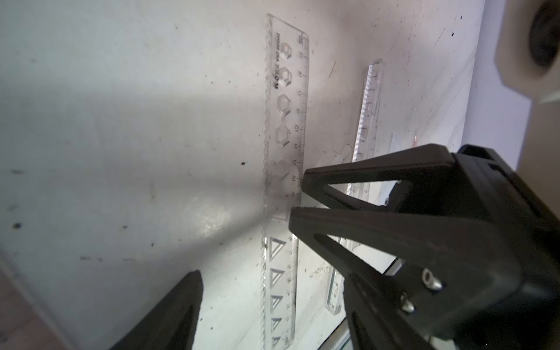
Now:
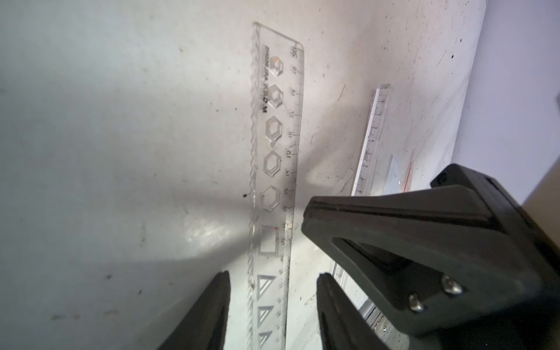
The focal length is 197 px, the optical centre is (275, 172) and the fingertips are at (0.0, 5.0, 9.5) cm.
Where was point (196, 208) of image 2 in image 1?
[199, 172]
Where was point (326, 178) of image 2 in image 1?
[323, 152]
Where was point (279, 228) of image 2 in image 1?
[289, 196]
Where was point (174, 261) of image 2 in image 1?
[182, 219]
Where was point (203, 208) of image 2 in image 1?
[204, 172]
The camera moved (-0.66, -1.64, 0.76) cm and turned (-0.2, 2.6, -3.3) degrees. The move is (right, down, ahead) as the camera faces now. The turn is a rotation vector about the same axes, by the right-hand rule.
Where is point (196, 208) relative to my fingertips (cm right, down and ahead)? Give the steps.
Same point in image 1: (199, 172)
Lens distortion: small
With the camera's turn undone = (199, 172) rotated by (0.2, -2.6, 3.3) degrees = (189, 167)
Parallax in y = 167 − 208 = -41 px
Pixels from centre = 167 − 172 = -5 px
Depth = (focal length × move down − pixels from centre × move ahead) ÷ parallax = (197 × (-1.64) − (-5) × 0.76) ÷ (-41) = (-323.08 − (-3.8)) ÷ (-41) = -319.28 ÷ (-41) = 7.8 cm
Right of the camera = (x − centre x) × depth ÷ focal length = (196 − 275) × 7.8 ÷ 197 = -3.1 cm
Down from the camera = (y − centre y) × depth ÷ focal length = (208 − 172) × 7.8 ÷ 197 = 1.4 cm
From the fingertips = (right, down, depth) − fingertips = (-3.1, 1.4, 7.8) − (0.0, 5.0, 9.5) = (-3.1, -3.6, -1.7) cm
Would the fingertips close on that exact spot? no
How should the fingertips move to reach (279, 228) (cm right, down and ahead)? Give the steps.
Same point in image 1: (289, 196)
Lens distortion: small
With the camera's turn undone = (289, 196) rotated by (0.2, -2.6, 3.3) degrees = (279, 196)
Parallax in y = 196 − 228 = -32 px
Pixels from centre = 196 − 172 = 24 px
Depth = (focal length × move down − pixels from centre × move ahead) ÷ parallax = (197 × (-1.64) − 24 × 0.76) ÷ (-32) = (-323.08 − 18.24) ÷ (-32) = -341.32 ÷ (-32) = 10.7 cm
Right of the camera ≈ 0.2 cm
Down from the camera ≈ 2.8 cm
From the fingertips = (right, down, depth) − fingertips = (0.2, 2.8, 10.7) − (0.0, 5.0, 9.5) = (0.2, -2.2, 1.2) cm
Would the fingertips close on that exact spot? no
